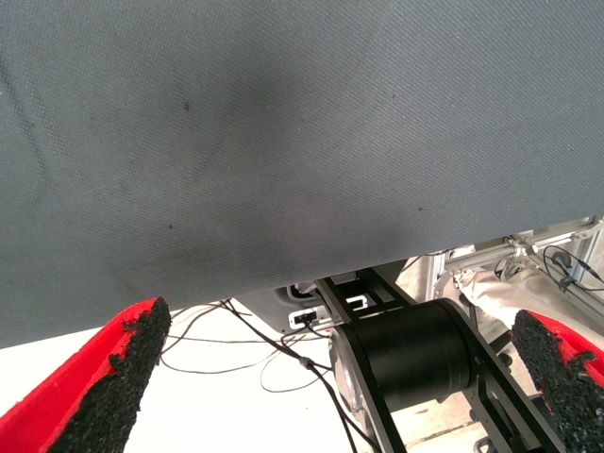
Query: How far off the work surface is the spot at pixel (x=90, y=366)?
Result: Measured up from the work surface, the spot at pixel (x=90, y=366) is at 3.0 inches.
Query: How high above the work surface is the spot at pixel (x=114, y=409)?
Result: Relative to the work surface, the height of the spot at pixel (x=114, y=409) is 3.2 inches.
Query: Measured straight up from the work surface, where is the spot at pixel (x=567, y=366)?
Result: Relative to the work surface, the height of the spot at pixel (x=567, y=366) is 3.7 inches.
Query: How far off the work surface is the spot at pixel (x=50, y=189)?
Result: Relative to the work surface, the height of the spot at pixel (x=50, y=189) is 0.0 inches.
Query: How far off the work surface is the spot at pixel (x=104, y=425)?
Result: The spot at pixel (x=104, y=425) is 3.3 inches above the work surface.
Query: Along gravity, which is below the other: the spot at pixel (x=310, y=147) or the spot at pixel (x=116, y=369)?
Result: The one that's lower is the spot at pixel (x=310, y=147).
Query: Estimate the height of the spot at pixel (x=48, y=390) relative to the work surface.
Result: Relative to the work surface, the height of the spot at pixel (x=48, y=390) is 3.2 inches.
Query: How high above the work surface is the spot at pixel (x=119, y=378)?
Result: Relative to the work surface, the height of the spot at pixel (x=119, y=378) is 3.0 inches.
